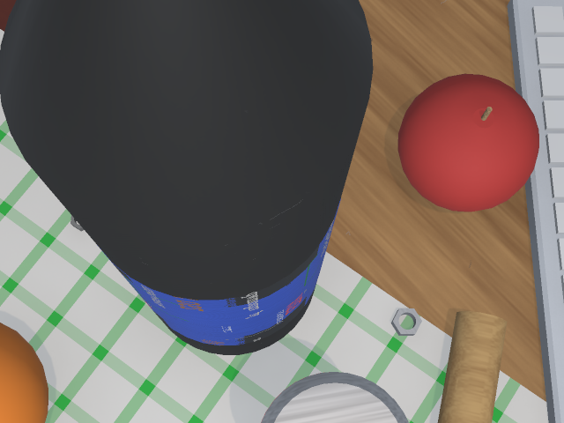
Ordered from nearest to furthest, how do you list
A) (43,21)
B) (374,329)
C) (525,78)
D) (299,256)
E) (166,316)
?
(43,21), (299,256), (166,316), (374,329), (525,78)

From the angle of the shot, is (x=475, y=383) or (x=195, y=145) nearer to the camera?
(x=195, y=145)

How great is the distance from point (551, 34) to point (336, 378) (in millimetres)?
266

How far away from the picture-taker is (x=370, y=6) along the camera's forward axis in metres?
0.457

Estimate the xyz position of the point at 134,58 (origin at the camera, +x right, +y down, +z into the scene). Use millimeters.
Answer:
(-26, -27, 141)

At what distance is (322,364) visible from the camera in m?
0.396

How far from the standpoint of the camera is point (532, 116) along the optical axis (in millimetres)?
382

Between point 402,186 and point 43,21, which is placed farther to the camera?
point 402,186

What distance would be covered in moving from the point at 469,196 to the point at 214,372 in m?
0.152

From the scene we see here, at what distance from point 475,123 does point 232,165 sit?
0.759ft

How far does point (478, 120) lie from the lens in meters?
0.368

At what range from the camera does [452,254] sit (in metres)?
0.416

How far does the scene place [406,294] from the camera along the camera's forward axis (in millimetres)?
409

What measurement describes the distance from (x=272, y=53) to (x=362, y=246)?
0.899 ft

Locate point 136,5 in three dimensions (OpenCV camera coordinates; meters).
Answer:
(-0.025, -0.035, 0.133)

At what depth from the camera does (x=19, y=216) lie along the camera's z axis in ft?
1.364

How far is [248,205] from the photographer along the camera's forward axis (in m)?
0.171
